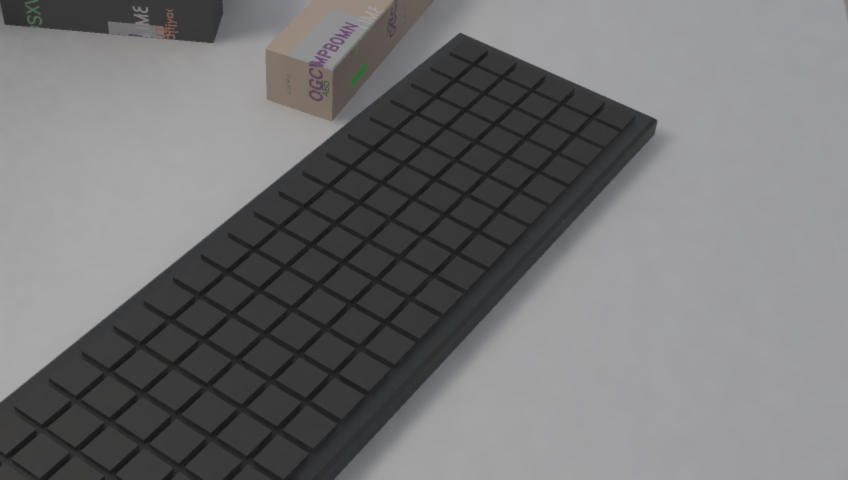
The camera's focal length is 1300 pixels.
**Question:** Point (357,147): less than 53 inches from camera?
**Answer:** yes

**Question:** What is the depth value of the keyboard at pixel (330,285)? I need it in inches. Digits only.
**Answer:** 23.4

**Question:** What depth does the camera see point (120,369) at? I need it in inches. Digits only.
**Answer:** 21.7

**Question:** Camera-to-point (569,286) range? I need it in inches. Digits only.
**Answer:** 24.7

**Question:** Quick one: depth of point (233,236)? I need it in inches. Digits only.
**Answer:** 24.2

**Question:** Please tell me the depth of point (125,243) as seen from the camera. I need it in inches. Digits only.
**Answer:** 24.8

